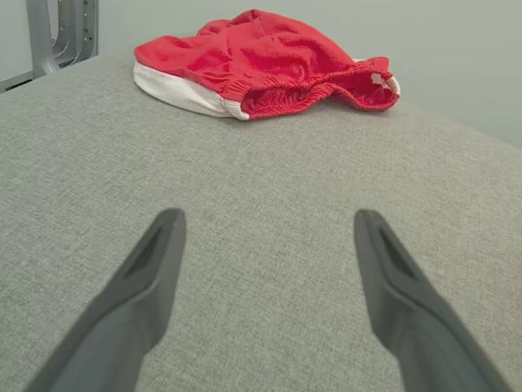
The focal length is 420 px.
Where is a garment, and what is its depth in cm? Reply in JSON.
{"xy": [235, 65], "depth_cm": 35.8}
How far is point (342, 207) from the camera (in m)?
0.280
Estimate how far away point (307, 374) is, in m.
0.193
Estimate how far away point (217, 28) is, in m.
0.464
